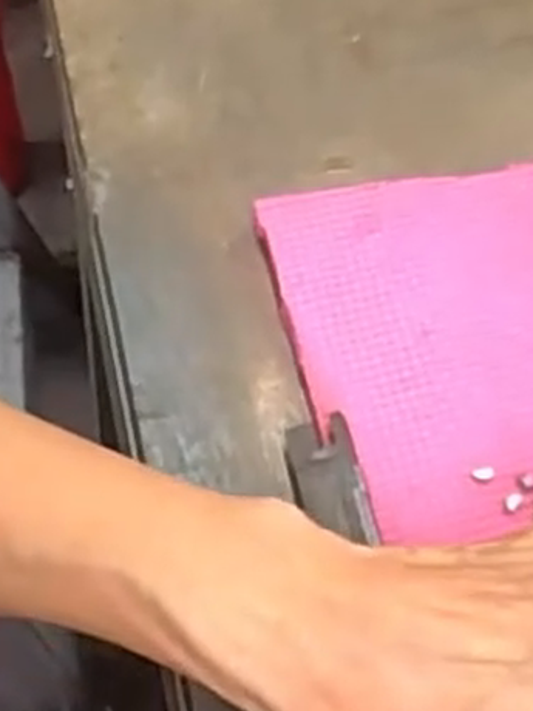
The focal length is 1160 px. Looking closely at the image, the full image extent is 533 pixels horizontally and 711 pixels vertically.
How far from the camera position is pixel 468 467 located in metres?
0.38

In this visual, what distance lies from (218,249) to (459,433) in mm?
110

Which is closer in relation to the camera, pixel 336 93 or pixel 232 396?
pixel 232 396

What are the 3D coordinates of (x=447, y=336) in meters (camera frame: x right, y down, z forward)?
(0.061, -0.007, 0.404)

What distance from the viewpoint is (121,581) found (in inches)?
11.33

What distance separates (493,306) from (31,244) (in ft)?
2.83

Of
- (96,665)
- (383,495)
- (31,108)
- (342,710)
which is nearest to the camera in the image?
(342,710)

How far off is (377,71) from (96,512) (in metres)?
0.25

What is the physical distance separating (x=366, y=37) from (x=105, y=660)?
2.263 ft

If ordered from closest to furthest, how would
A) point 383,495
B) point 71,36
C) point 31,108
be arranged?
1. point 383,495
2. point 71,36
3. point 31,108

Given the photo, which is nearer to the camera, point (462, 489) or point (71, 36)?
point (462, 489)

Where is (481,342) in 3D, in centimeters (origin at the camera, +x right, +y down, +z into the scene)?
(7.2, -0.5, 40.4)

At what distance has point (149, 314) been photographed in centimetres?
41.0

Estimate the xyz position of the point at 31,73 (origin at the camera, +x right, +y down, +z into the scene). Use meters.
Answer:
(-0.289, -0.348, 1.394)

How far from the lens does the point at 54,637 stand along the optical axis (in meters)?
0.91

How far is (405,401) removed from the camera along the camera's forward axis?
391mm

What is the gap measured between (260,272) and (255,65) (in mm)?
104

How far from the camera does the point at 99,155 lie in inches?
17.65

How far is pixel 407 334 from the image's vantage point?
0.40 metres

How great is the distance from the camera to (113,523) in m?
0.30

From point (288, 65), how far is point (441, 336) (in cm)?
14.4

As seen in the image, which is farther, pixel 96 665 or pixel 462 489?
pixel 96 665

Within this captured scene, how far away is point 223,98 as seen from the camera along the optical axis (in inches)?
18.38
